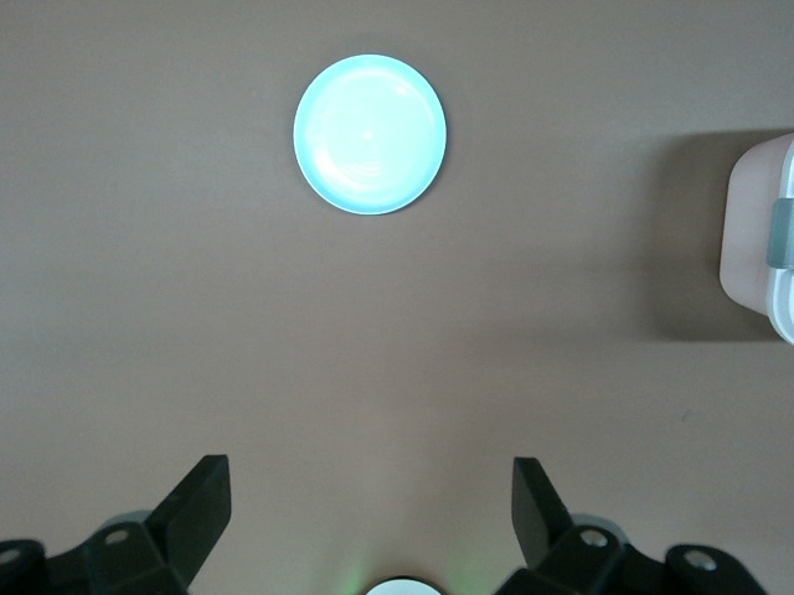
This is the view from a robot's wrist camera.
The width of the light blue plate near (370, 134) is 0.185 m.
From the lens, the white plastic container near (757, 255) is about 0.502 m away.
